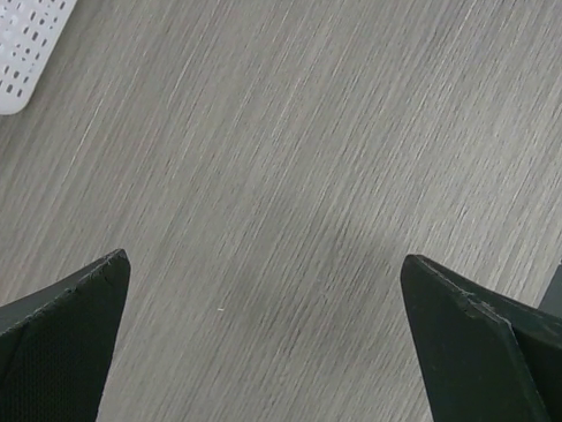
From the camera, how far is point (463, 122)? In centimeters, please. 29.0 cm.
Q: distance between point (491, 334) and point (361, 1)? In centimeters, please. 27.9 cm.
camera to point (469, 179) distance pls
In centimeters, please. 28.6 cm.
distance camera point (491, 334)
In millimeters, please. 91 mm.
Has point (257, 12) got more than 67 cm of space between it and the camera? No.
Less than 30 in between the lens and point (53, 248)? Yes.
